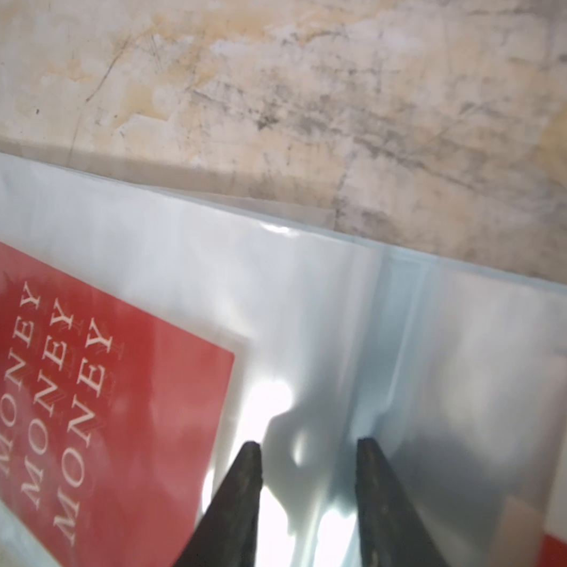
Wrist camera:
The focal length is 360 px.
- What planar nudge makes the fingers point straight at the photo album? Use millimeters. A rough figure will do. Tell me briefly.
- Slide 1 mm left and 38 mm up.
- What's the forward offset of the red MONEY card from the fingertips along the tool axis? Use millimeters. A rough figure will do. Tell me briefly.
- Approx. 31 mm.
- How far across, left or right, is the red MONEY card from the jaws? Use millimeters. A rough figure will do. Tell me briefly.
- Something like 78 mm left.
